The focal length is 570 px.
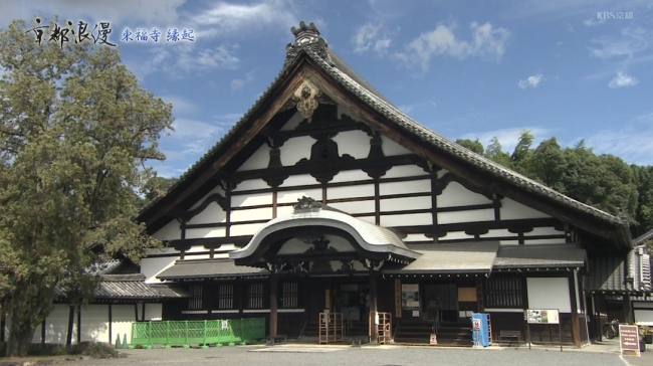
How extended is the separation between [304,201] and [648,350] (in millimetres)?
11074

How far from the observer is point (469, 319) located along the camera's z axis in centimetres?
1739

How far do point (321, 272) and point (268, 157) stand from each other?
5.93 meters

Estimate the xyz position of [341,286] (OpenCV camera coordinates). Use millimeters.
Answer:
(510, 3603, 20016)

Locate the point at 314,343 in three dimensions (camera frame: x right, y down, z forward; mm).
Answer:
(-367, 5090, 18172)

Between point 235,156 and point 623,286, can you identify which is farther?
point 235,156

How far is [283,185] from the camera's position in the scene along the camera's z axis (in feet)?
70.8

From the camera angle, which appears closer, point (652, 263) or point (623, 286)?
point (623, 286)

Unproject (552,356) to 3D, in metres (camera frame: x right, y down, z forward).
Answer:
(5.36, 4.12, 13.59)

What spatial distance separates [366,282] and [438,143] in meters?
5.34

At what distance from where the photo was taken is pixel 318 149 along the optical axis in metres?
21.3

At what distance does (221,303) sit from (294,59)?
9.33m

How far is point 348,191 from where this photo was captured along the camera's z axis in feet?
67.3

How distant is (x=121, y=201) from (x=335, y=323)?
294 inches

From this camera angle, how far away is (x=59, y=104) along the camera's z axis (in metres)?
15.4

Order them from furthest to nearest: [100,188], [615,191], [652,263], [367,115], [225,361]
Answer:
[615,191] → [652,263] → [367,115] → [100,188] → [225,361]

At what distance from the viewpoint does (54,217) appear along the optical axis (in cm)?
1439

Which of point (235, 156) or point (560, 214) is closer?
point (560, 214)

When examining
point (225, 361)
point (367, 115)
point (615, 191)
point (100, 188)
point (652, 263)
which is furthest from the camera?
point (615, 191)

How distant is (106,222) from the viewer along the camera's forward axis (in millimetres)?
15711

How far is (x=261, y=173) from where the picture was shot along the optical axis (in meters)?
22.0

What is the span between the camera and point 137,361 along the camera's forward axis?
45.3 feet

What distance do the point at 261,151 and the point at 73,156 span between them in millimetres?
9040
